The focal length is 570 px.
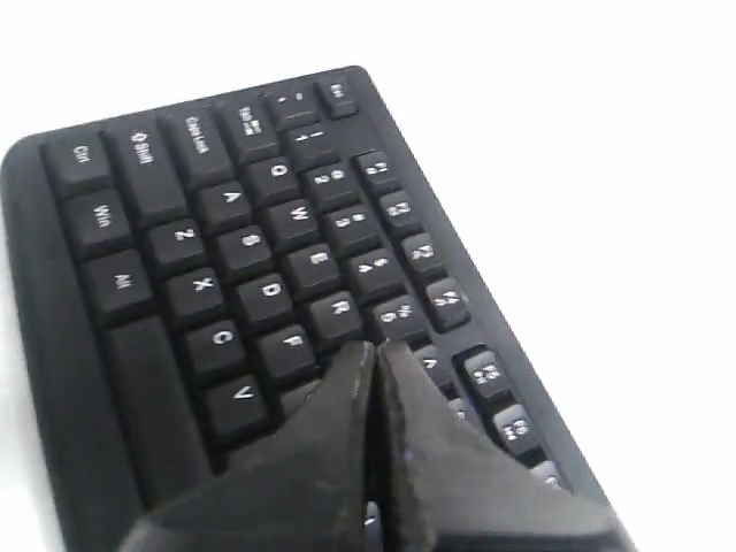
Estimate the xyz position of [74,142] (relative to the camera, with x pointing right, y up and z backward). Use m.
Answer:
(-0.099, 0.038, -0.193)

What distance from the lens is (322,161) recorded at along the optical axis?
212 millimetres

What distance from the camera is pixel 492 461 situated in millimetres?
72

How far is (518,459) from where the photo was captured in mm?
178

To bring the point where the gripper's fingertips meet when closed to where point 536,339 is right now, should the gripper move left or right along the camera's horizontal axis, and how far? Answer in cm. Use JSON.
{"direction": "right", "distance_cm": 6.5}

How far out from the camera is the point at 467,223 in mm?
239

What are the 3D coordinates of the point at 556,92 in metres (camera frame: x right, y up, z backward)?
(0.095, 0.081, -0.286)

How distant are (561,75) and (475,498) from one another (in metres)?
0.274

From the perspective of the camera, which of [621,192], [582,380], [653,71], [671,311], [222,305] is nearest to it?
[222,305]

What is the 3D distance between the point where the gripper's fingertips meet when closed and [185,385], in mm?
73

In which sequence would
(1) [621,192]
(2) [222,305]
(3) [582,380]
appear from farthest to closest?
1. (1) [621,192]
2. (3) [582,380]
3. (2) [222,305]

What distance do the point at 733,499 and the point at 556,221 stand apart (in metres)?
0.127

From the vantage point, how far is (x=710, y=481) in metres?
0.219

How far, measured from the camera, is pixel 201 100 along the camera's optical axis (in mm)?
213

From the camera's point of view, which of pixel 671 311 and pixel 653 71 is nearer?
pixel 671 311

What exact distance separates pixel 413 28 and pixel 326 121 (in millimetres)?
89

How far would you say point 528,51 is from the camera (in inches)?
11.55

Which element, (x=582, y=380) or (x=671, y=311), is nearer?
(x=582, y=380)

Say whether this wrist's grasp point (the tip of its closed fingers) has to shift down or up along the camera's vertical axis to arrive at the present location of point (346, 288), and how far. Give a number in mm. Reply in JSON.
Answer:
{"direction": "up", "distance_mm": 22}

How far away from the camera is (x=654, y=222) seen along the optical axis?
10.54 inches

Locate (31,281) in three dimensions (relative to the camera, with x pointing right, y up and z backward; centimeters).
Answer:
(-10.2, -0.8, -17.4)

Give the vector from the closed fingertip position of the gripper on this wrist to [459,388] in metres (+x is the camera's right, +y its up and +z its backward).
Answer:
(0.029, -0.010, -0.065)

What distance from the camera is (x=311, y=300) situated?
18.8 cm

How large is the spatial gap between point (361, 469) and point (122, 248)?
0.139m

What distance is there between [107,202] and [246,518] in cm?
15.6

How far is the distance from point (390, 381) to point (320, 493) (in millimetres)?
37
